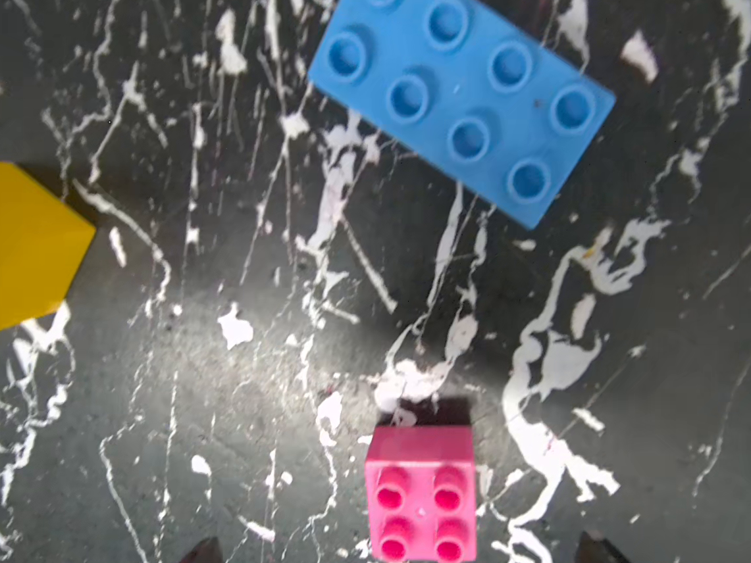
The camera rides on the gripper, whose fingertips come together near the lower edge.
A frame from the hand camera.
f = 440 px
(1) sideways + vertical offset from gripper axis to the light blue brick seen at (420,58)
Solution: right: 0.2 cm and up: 9.1 cm
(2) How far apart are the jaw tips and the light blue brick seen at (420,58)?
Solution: around 10.3 cm
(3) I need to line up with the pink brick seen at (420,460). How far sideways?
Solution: right: 0.3 cm
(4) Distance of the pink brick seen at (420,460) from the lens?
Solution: around 12.5 cm
